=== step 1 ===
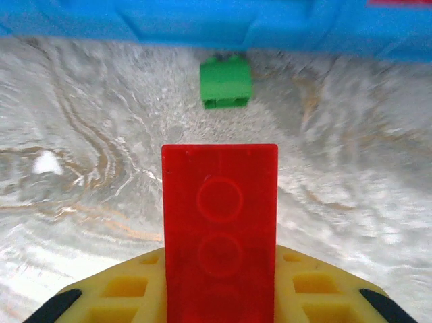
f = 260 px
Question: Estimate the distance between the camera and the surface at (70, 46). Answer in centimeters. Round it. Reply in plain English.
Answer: The estimated depth of the surface at (70, 46) from the camera is 19 cm.

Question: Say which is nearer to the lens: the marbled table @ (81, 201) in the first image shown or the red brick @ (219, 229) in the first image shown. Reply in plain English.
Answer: The marbled table @ (81, 201) in the first image shown and the red brick @ (219, 229) in the first image shown differ in depth, and the closer of them is the red brick.

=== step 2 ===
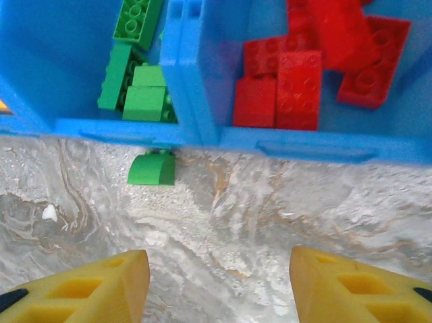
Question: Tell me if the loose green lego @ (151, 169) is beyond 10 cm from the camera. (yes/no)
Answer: Yes

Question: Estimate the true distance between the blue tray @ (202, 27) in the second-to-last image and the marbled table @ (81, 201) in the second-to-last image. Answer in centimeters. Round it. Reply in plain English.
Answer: The Euclidean distance from the blue tray @ (202, 27) in the second-to-last image to the marbled table @ (81, 201) in the second-to-last image measures 15 cm.

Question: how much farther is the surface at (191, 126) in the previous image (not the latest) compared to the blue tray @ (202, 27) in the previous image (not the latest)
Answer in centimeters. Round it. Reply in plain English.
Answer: The surface at (191, 126) in the previous image (not the latest) is more remote from the camera than the blue tray @ (202, 27) in the previous image (not the latest) by 4 cm.

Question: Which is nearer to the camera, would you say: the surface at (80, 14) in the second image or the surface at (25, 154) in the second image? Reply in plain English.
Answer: Comparing the surface at (80, 14) in the second image and the surface at (25, 154) in the second image, the smaller distance from the camera belongs to the surface at (80, 14) in the second image.

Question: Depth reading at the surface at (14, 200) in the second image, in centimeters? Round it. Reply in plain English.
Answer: The camera depth at the surface at (14, 200) in the second image is 31 cm.

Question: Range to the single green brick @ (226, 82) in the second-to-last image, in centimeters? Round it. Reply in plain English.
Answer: The camera is separated from the single green brick @ (226, 82) in the second-to-last image by 16 cm.

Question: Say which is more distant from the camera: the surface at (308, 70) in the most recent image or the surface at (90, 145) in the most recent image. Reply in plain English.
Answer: Seen from the camera, of the surface at (308, 70) in the most recent image and the surface at (90, 145) in the most recent image the further one is the surface at (90, 145) in the most recent image.

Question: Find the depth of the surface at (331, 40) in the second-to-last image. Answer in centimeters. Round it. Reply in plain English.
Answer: The distance between the lens and the surface at (331, 40) in the second-to-last image is 15 cm.

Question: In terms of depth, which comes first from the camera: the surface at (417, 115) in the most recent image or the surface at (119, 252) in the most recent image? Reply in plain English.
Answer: Between the surface at (417, 115) in the most recent image and the surface at (119, 252) in the most recent image, the one more in the foreground is the surface at (417, 115) in the most recent image.

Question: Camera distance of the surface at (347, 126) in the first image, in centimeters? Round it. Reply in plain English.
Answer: The range from the camera to the surface at (347, 126) in the first image is 19 cm.

